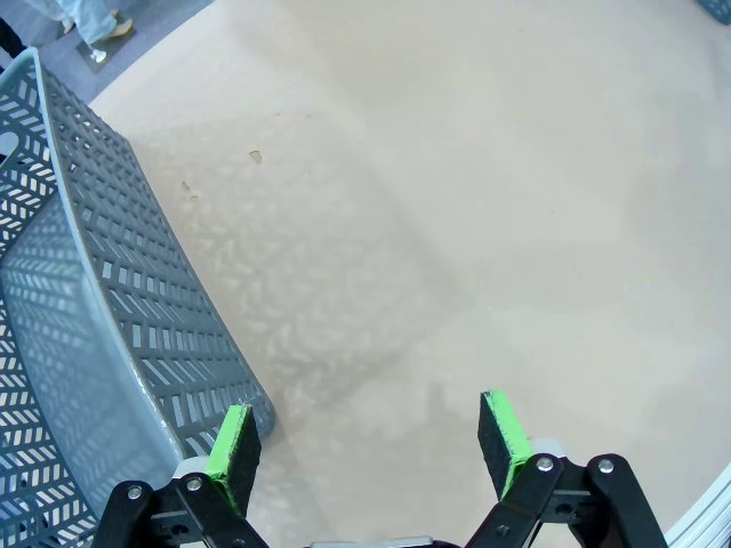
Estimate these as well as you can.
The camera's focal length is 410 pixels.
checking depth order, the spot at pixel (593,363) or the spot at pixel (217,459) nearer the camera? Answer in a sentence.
Between the spot at pixel (593,363) and the spot at pixel (217,459), the one that comes first in depth is the spot at pixel (217,459).
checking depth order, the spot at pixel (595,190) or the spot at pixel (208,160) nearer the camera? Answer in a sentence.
Between the spot at pixel (595,190) and the spot at pixel (208,160), the one that comes first in depth is the spot at pixel (595,190).
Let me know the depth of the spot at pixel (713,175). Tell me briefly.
The spot at pixel (713,175) sits 23.5cm from the camera.
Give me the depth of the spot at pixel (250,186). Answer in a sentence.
From the look of it, the spot at pixel (250,186) is 27.8cm from the camera.
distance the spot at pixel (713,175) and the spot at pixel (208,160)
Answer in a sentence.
The distance separating the spot at pixel (713,175) and the spot at pixel (208,160) is roughly 39.5cm.
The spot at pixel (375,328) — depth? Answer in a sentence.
The camera is separated from the spot at pixel (375,328) by 25.1cm.
